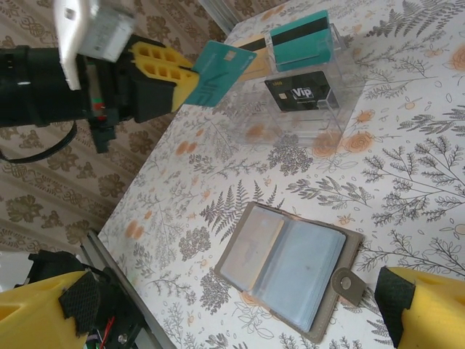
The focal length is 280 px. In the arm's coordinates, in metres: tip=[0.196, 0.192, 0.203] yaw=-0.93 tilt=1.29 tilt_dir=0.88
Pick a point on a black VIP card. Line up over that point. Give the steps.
Black VIP card: pixel (298, 92)
Spot straight below the gripper: below the picture
Gap right in the picture ≈ 0.002 m
Gap up in the picture ≈ 0.288 m
Picture right, in the arm's axes = (cos(yaw), sin(yaw)) = (cos(-0.93), sin(-0.93)) = (0.598, -0.802)
Picture up, in the arm's axes = (-sin(yaw), cos(yaw)) = (0.802, 0.598)
Move = gap right × picture right + gap up × picture up = 0.002 × (0.598, -0.802) + 0.288 × (0.802, 0.598) = (0.232, 0.171) m
Target = tip + move = (0.196, 0.192) + (0.232, 0.171) = (0.428, 0.363) m
Distance to move = √(0.232² + 0.171²) = 0.288 m
Lined up to begin with (within 0.02 m)? 0.288 ≥ 0.02, so no
